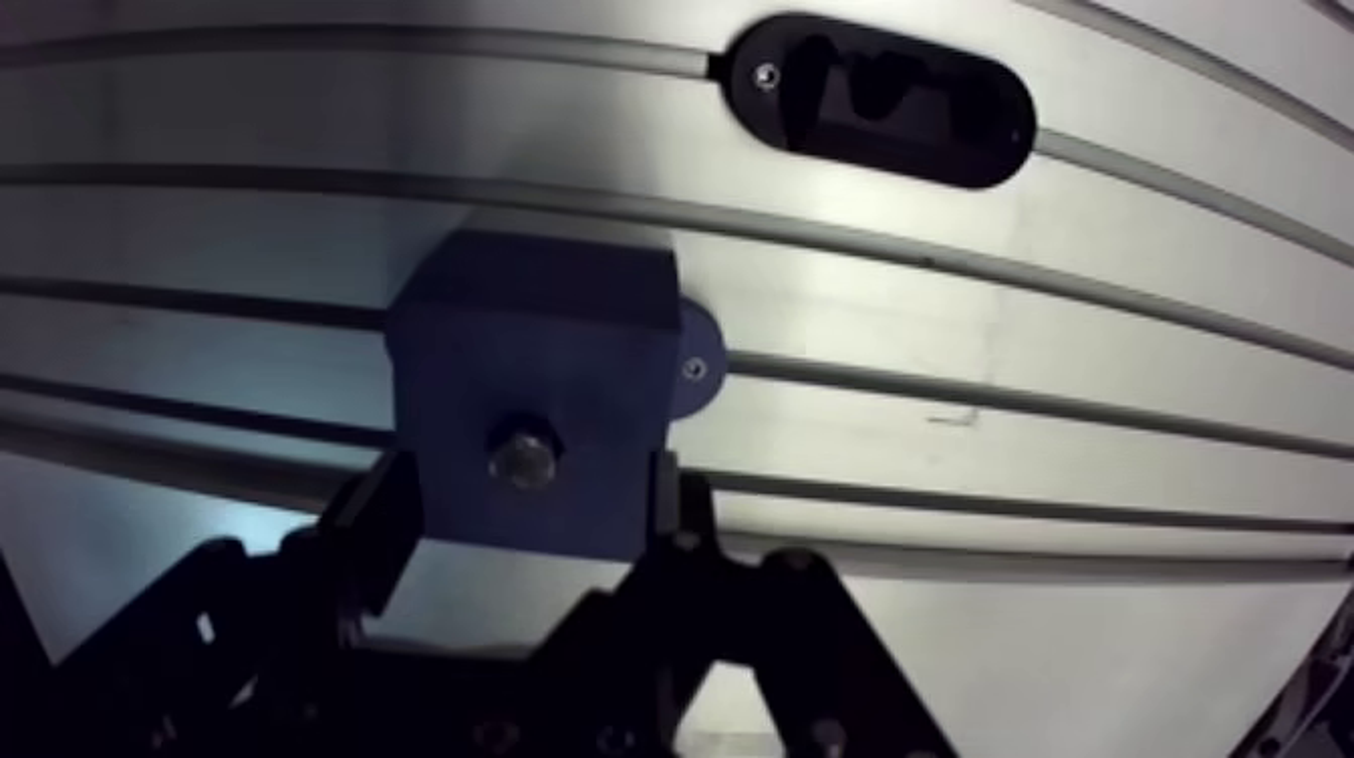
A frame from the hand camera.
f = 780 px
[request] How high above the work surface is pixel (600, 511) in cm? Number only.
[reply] 7.1
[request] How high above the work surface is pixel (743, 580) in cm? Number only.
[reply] 14.8
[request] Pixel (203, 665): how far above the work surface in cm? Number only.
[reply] 16.9
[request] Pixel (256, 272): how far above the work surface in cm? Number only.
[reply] 0.0
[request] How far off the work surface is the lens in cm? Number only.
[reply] 24.6
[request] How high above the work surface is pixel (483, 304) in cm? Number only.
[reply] 6.6
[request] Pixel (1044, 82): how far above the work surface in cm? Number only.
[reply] 0.0
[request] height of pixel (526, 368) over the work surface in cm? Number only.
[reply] 7.0
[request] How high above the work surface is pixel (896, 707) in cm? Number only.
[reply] 18.5
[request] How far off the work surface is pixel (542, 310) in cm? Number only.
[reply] 6.5
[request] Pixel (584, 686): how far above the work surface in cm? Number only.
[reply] 18.3
